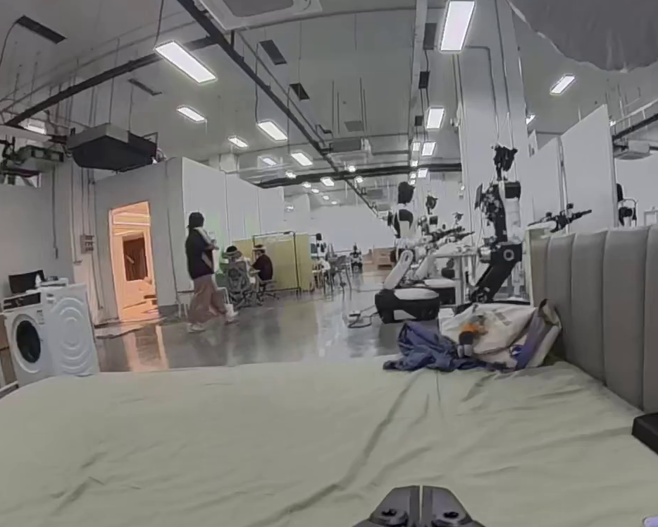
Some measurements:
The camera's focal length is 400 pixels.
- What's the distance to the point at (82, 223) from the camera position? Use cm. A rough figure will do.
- 747 cm
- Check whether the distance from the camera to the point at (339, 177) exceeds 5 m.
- yep
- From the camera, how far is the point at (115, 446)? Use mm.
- 720 mm
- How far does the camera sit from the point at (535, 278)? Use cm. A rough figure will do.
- 111 cm
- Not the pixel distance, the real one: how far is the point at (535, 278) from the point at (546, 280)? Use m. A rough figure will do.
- 0.09 m
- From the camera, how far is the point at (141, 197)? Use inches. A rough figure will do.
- 300 in
